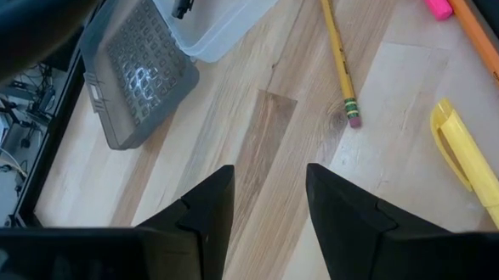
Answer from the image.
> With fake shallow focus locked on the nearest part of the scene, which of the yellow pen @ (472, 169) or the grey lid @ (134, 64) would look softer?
the grey lid
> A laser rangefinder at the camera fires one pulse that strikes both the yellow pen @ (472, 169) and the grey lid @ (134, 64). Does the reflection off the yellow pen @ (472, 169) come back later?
no
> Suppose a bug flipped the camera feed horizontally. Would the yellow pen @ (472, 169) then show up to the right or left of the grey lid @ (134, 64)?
left
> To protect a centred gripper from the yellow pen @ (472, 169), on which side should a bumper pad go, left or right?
right
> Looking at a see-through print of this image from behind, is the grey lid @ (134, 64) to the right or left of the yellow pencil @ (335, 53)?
right
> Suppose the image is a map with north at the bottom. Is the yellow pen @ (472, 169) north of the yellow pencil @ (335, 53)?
yes
